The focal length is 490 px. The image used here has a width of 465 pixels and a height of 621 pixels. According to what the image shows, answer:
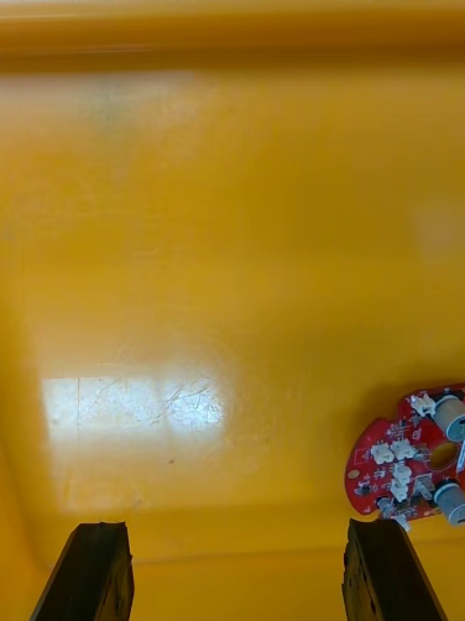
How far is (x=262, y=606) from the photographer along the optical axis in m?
0.268

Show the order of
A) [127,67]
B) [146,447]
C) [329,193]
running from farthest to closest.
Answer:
[146,447] > [329,193] > [127,67]

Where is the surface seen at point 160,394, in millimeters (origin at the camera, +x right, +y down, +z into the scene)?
(-34, 39, 228)

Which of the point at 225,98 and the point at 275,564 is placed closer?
the point at 225,98

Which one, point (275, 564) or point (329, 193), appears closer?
point (329, 193)

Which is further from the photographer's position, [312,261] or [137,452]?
[137,452]

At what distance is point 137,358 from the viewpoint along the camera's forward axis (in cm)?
21.9

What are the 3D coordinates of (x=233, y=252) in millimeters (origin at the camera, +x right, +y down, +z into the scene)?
(0, -23, 199)

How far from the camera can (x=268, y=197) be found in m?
0.189

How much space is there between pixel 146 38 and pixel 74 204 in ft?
0.240

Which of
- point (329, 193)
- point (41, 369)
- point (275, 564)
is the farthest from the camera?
point (275, 564)

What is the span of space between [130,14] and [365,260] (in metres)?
0.129

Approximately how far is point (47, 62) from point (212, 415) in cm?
16.1

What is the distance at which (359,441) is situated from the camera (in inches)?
8.99

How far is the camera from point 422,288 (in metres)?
0.209

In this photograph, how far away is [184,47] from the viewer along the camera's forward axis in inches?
6.00

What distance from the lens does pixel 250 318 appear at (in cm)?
21.2

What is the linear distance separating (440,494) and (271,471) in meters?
0.089

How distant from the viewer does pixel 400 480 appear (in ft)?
0.777

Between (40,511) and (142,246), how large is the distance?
6.33 inches

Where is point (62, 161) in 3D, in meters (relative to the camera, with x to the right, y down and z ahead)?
(-0.063, -0.055, 0.180)

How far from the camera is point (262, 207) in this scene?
0.190 meters

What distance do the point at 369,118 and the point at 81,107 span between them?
0.104 meters
